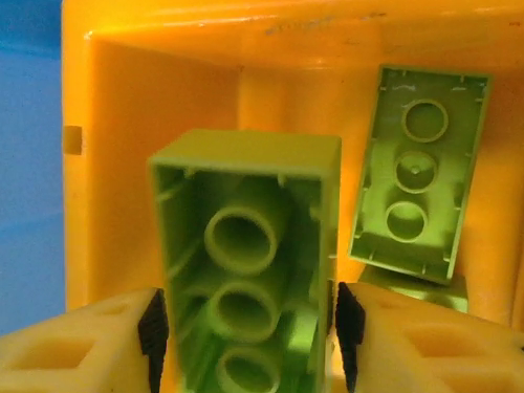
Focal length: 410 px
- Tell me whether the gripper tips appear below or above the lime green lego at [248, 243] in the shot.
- below
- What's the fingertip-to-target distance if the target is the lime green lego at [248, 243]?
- 0.7 inches
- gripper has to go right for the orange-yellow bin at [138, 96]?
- no
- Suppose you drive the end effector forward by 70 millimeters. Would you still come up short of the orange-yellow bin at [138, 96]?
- no
